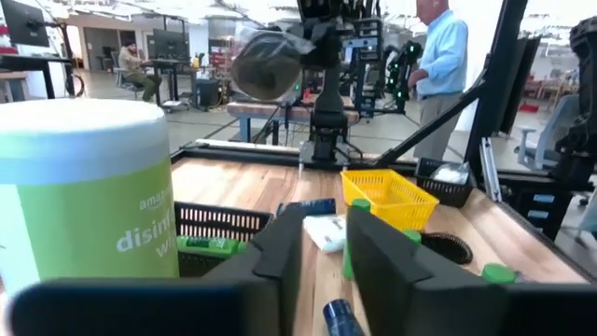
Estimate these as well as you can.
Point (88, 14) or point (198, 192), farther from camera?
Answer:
point (88, 14)
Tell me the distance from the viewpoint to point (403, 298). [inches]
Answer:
2.5 inches
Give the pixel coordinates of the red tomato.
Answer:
not visible
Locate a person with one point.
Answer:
(440, 64)
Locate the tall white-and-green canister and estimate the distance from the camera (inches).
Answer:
(89, 195), 7.3 inches
